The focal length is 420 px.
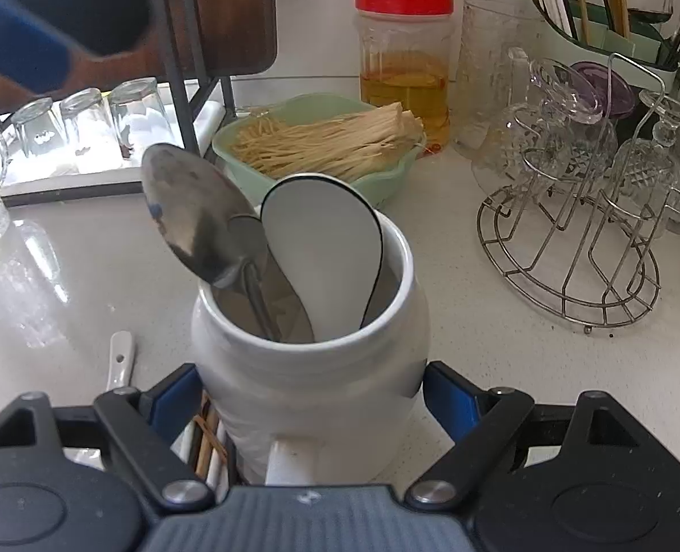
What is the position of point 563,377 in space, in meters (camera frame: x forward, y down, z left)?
(0.237, 0.064, -0.143)

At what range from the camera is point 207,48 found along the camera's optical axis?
348 mm

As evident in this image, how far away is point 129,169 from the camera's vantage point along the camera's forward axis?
0.362 metres

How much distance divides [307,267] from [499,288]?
7.75 inches

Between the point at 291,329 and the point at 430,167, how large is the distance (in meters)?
0.305

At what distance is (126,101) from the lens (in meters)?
0.341

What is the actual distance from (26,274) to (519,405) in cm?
38.1

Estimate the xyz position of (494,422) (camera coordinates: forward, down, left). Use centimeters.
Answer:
(8.1, 3.1, -3.3)

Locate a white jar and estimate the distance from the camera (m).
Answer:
[310,373], 0.104 m

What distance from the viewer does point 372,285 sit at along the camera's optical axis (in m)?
0.135

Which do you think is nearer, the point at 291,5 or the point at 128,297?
the point at 128,297

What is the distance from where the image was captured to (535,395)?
22.9 cm

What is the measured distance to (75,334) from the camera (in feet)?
0.843

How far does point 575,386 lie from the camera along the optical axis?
0.231 meters

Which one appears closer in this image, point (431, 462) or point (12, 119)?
point (431, 462)

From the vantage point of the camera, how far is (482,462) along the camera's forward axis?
0.066 m

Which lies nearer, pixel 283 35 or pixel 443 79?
pixel 443 79

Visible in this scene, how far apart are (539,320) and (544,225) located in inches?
4.09
